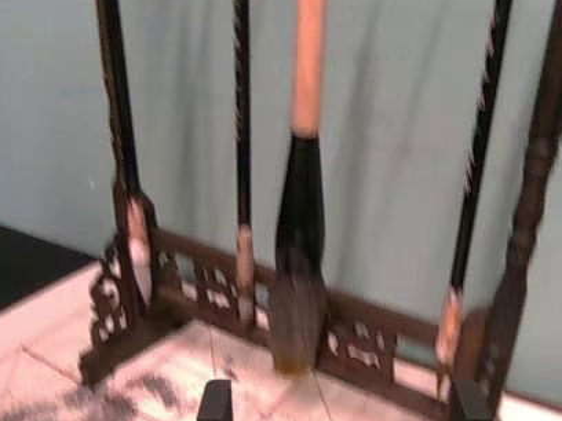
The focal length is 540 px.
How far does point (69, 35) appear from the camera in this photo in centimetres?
48.1

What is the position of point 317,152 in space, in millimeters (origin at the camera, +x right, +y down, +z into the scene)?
(17, -27, 250)

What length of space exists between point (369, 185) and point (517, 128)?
0.347 feet

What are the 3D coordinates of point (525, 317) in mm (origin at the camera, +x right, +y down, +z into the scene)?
(163, 71, 349)

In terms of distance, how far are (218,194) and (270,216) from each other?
0.172ft

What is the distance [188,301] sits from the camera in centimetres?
36.4

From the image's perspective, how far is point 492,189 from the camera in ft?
1.106

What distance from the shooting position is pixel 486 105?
202 mm

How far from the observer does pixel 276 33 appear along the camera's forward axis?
0.378m

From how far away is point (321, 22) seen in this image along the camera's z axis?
226mm

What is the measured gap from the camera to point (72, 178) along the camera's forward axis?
540 millimetres

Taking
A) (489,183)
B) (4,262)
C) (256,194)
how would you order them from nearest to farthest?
1. (489,183)
2. (256,194)
3. (4,262)

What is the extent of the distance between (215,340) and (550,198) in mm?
261

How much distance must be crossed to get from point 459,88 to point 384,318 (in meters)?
0.152

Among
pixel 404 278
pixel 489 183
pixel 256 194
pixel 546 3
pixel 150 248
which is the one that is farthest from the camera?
pixel 256 194

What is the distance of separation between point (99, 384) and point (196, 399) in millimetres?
70

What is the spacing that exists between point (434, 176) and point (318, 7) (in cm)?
17.1

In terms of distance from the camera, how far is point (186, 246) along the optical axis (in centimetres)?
34.8

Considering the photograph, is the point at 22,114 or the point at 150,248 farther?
the point at 22,114

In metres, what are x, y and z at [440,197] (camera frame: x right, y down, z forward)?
(0.107, -0.009, 0.358)

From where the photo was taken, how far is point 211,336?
0.426 meters

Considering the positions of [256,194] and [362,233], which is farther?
[256,194]
